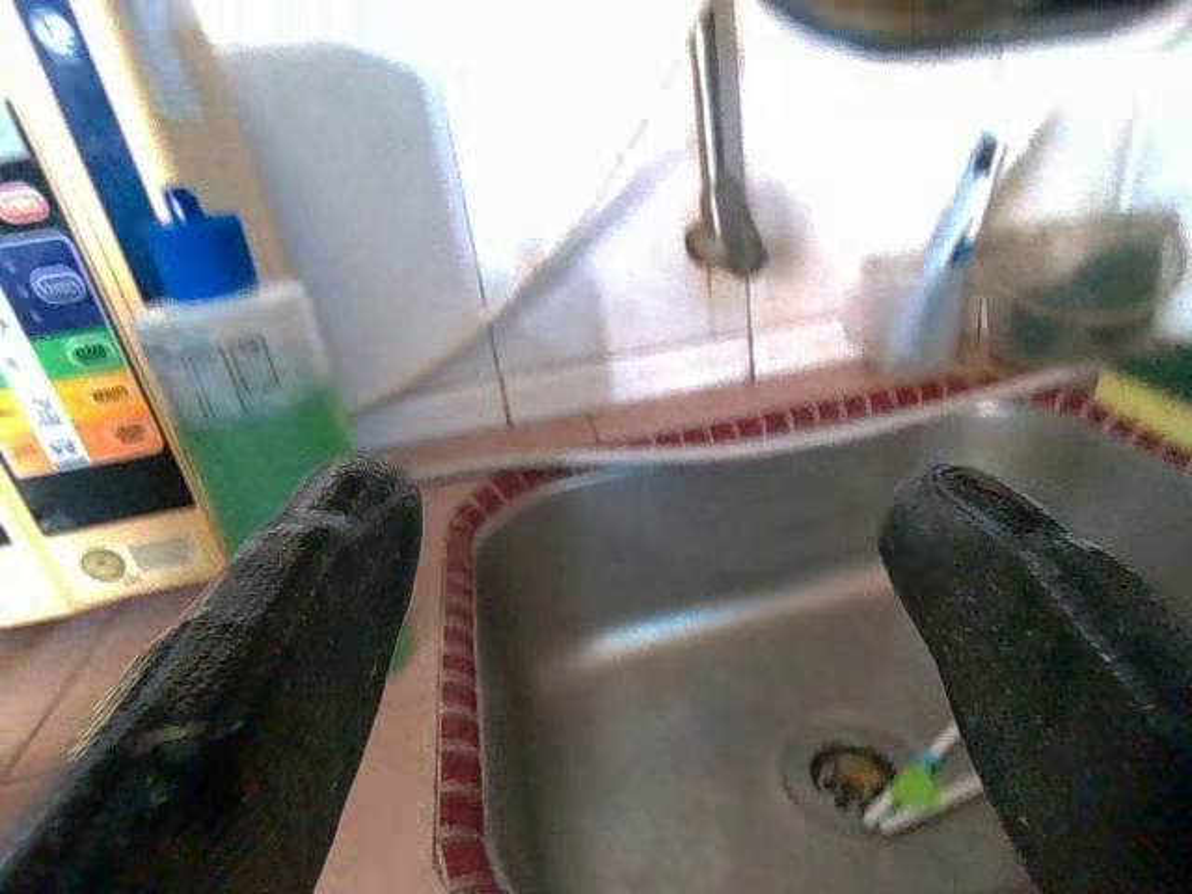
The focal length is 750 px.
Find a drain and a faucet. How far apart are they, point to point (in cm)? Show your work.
Drain: pixel (839, 768), depth ≈ 44.4 cm
Faucet: pixel (721, 241), depth ≈ 46.2 cm
Gap across the image ≈ 32.5 cm
Depth gap = 46.2 − 44.4 = 1.8 cm
Total distance = √(gap across the image² + depth gap²) = √(32.5² + 1.8²) = 32.5 cm
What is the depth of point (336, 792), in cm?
7.6
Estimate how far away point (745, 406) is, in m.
0.53
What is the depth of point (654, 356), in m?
0.55
